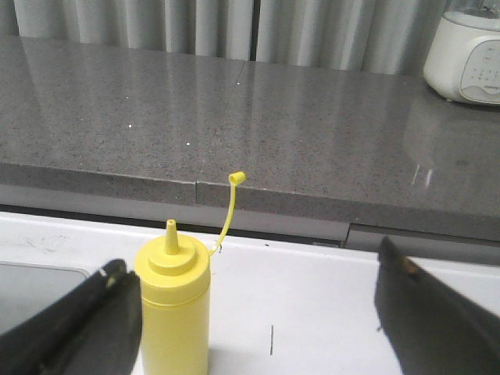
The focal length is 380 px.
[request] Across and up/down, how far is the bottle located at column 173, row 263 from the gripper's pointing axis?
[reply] left by 6.0 cm, down by 9.1 cm
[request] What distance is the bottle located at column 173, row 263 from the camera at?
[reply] around 29.0 cm
